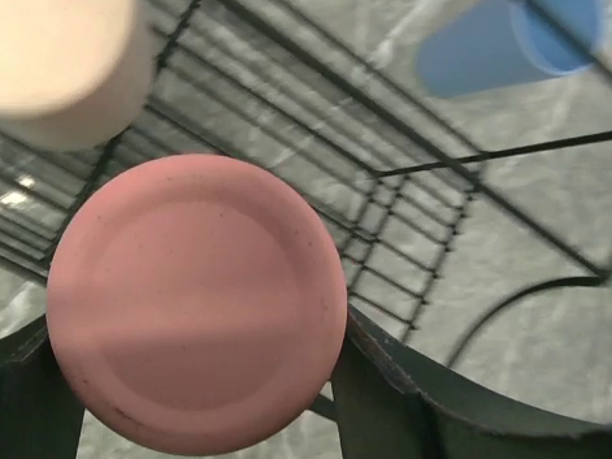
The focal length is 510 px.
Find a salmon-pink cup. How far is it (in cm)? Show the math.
Position in the image: (199, 290)
Edge pixels: (47, 304), (346, 304)
Span in the image = 346 − 47 = 299 px
Real span ≈ 6.0 cm
Distance from the camera = focal length × real span / span in the image = 510 × 6.0 / 299 = 10.2 cm
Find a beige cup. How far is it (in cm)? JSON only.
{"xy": [20, 26], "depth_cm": 12.1}
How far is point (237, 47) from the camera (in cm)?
41.9
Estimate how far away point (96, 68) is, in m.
0.127
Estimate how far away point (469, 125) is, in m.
0.497
